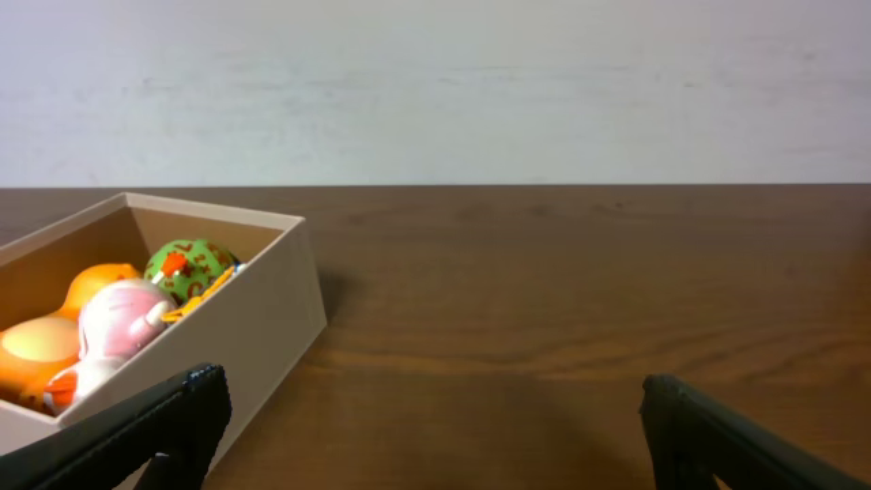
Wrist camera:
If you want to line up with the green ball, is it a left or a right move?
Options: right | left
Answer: left
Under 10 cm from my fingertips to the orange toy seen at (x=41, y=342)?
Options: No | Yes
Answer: No
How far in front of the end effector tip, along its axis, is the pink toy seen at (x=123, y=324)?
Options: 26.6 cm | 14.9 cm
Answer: 14.9 cm
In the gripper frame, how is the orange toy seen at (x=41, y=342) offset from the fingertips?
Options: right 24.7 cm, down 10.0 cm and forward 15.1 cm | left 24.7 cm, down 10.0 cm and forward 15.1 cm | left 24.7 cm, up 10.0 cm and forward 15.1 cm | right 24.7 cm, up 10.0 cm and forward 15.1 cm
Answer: left 24.7 cm, down 10.0 cm and forward 15.1 cm
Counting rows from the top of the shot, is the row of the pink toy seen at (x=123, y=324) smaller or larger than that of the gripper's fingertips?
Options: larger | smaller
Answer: smaller
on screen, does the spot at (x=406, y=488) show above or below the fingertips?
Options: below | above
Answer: below
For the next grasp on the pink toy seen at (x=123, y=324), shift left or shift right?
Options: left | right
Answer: left
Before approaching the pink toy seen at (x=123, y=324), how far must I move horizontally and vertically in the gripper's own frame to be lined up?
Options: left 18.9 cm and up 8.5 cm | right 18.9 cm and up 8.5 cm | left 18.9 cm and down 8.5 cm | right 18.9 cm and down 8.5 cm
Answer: left 18.9 cm and down 8.5 cm
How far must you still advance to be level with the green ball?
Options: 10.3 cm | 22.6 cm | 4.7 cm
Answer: 22.6 cm
